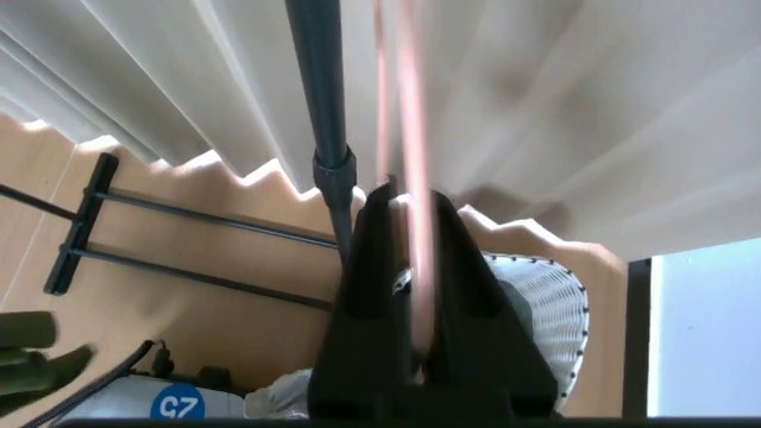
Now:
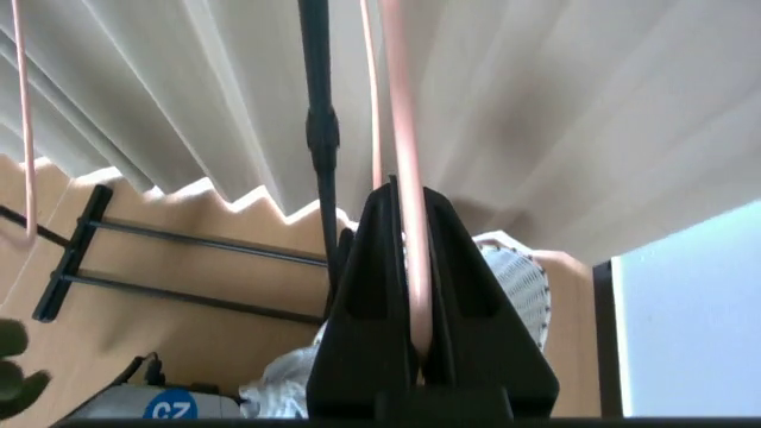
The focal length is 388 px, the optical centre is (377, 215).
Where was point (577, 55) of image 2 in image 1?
[663, 41]
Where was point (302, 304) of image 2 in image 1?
[314, 288]
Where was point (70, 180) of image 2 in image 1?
[75, 145]
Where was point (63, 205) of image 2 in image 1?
[69, 173]
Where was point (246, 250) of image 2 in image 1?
[258, 229]
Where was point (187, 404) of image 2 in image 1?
[194, 400]
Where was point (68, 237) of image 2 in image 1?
[74, 209]
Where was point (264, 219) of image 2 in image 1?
[277, 194]
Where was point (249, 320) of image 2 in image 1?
[260, 302]
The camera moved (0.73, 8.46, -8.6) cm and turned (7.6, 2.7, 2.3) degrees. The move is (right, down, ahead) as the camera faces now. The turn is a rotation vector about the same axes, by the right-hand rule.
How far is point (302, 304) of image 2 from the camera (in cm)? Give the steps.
In image 1: (314, 288)
Lens distortion: small
Corrected for the turn = (314, 288) rotated by (-7.6, -2.7, -2.3) degrees = (297, 347)
Parallax in y = 347 − 304 = 43 px
Pixels from centre = 347 − 215 = 132 px
Depth = (focal length × move down − pixels from centre × move ahead) ÷ parallax = (388 × 8.46 − 132 × (-8.6)) ÷ 43 = (3282.48 − (-1135.2)) ÷ 43 = 4417.68 ÷ 43 = 102.7 cm
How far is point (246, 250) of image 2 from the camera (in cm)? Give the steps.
In image 1: (258, 229)
Lens distortion: small
Corrected for the turn = (258, 229) rotated by (-7.6, -2.7, -2.3) degrees = (237, 287)
Parallax in y = 287 − 250 = 37 px
Pixels from centre = 287 − 215 = 72 px
Depth = (focal length × move down − pixels from centre × move ahead) ÷ parallax = (388 × 8.46 − 72 × (-8.6)) ÷ 37 = (3282.48 − (-619.2)) ÷ 37 = 3901.68 ÷ 37 = 105.5 cm
